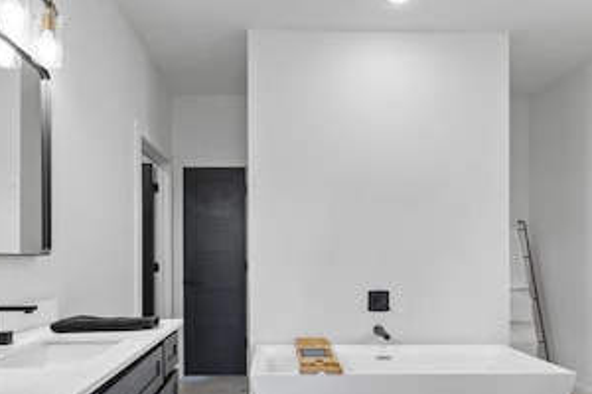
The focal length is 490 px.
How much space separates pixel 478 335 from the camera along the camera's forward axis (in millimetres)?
3264

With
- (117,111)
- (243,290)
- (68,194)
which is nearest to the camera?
(68,194)

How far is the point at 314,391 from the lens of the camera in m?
2.30

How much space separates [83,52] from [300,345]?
2.03 meters

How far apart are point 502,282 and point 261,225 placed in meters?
1.69

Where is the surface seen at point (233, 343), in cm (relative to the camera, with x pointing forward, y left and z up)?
(456, 60, -144)

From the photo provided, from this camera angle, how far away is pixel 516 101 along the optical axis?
4.95 m

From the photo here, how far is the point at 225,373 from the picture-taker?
4514mm

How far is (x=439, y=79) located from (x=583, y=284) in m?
2.01

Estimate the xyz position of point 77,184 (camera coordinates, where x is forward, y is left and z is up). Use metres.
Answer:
(2.36, 1.04, 0.04)

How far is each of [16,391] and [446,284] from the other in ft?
9.34

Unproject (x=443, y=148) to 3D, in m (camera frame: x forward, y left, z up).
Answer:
(3.45, -1.00, 0.30)

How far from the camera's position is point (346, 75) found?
3500 mm

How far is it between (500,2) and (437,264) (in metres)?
1.66

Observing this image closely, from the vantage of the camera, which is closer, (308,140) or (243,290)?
(308,140)

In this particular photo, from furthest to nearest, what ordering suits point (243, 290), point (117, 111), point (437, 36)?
point (243, 290) → point (437, 36) → point (117, 111)

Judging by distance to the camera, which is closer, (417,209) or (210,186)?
(417,209)

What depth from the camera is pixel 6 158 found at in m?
1.74

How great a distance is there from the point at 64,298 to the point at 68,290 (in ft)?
0.17

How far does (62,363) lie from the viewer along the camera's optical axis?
4.93ft

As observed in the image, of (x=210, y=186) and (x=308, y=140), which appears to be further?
(x=210, y=186)

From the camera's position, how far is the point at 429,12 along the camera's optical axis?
10.7 feet

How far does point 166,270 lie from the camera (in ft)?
14.6
